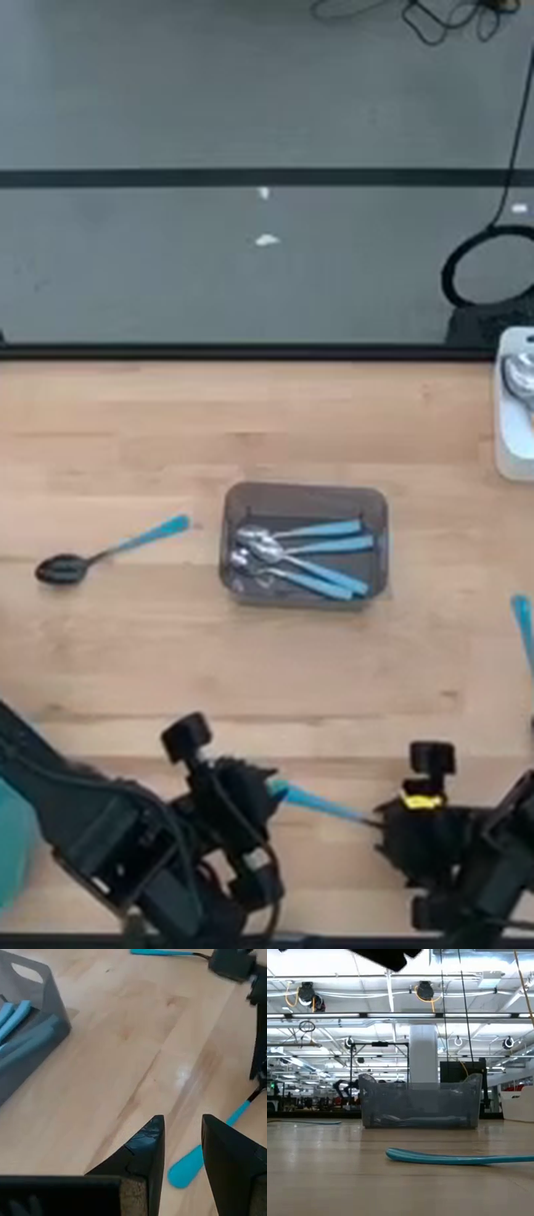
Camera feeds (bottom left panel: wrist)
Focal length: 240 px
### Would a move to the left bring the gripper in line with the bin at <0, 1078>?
Yes.

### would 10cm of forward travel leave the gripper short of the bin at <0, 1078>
Yes.

